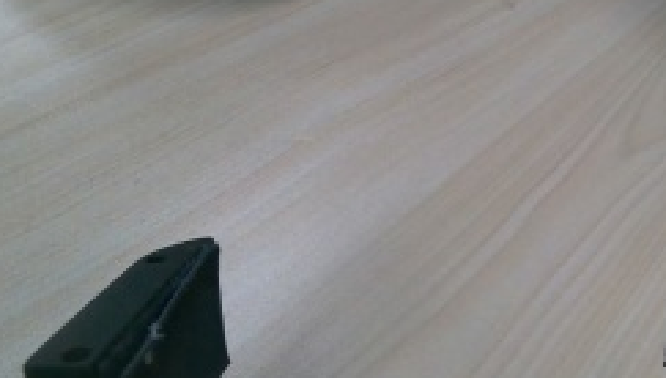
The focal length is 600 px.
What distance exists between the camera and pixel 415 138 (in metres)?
0.199

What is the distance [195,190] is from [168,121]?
24 mm

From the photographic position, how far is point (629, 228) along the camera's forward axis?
0.200 meters

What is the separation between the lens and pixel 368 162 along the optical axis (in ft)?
0.616

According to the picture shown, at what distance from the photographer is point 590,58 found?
0.248 m

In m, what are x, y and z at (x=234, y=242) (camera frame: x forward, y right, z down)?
(0.162, -0.026, 0.015)

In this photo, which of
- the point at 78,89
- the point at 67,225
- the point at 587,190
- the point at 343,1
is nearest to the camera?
the point at 67,225

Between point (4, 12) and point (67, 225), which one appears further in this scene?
point (4, 12)

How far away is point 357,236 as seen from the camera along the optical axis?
172 millimetres

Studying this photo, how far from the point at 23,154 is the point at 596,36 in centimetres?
22.7

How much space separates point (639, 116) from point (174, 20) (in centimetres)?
18.2

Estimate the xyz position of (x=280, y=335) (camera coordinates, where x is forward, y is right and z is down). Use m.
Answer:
(0.150, -0.013, 0.037)

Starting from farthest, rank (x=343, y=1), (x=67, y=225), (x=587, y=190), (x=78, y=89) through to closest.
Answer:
(x=343, y=1) > (x=587, y=190) > (x=78, y=89) > (x=67, y=225)

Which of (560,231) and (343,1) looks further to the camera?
(343,1)

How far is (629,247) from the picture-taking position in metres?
0.195

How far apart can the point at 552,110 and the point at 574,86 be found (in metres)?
0.021

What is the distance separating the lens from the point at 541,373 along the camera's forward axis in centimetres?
16.1

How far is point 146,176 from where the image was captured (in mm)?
167

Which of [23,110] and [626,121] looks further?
[626,121]

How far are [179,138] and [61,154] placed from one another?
3.0 centimetres

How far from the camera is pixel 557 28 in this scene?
0.835ft

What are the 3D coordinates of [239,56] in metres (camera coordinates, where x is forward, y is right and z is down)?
(0.200, -0.030, -0.043)

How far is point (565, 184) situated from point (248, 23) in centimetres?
12.3
